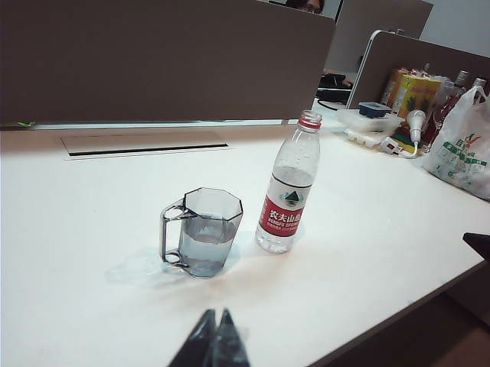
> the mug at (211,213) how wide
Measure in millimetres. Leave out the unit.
102
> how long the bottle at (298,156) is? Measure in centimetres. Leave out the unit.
23.2
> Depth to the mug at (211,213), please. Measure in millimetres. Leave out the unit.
483
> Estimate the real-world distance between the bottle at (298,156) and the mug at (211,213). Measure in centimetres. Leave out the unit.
14.8
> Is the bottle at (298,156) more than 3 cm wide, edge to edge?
yes
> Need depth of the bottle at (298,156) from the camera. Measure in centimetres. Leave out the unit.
49.7
